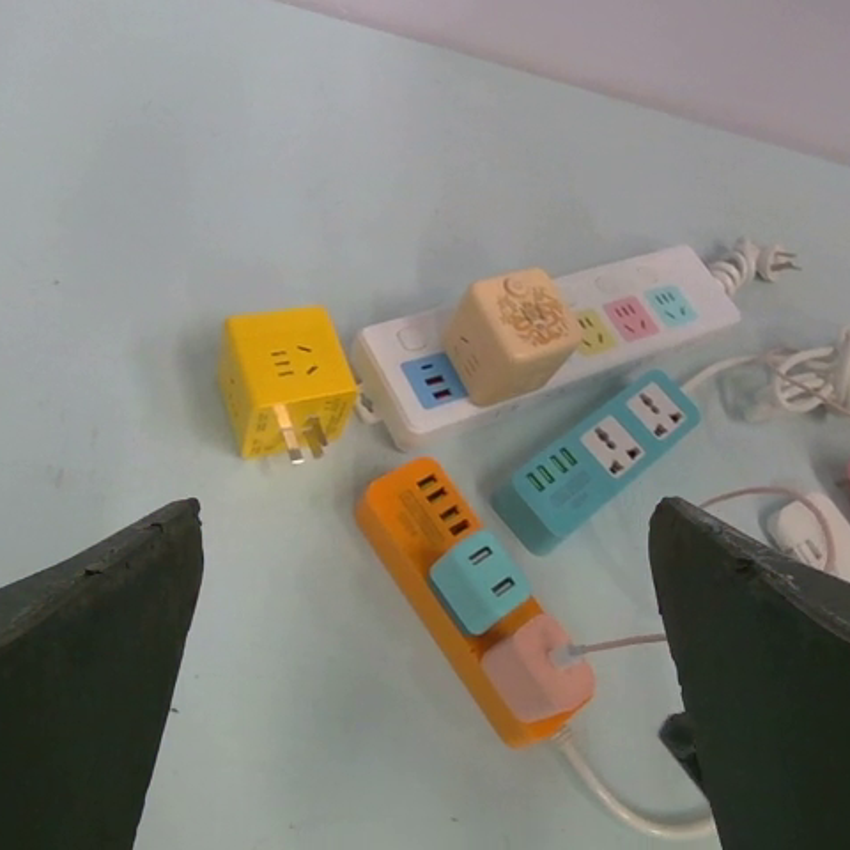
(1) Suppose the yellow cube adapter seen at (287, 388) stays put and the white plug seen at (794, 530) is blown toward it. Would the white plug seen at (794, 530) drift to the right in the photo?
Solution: no
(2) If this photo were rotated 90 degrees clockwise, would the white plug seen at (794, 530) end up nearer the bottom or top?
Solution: bottom
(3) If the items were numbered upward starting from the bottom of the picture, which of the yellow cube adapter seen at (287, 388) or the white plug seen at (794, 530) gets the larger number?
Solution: the yellow cube adapter
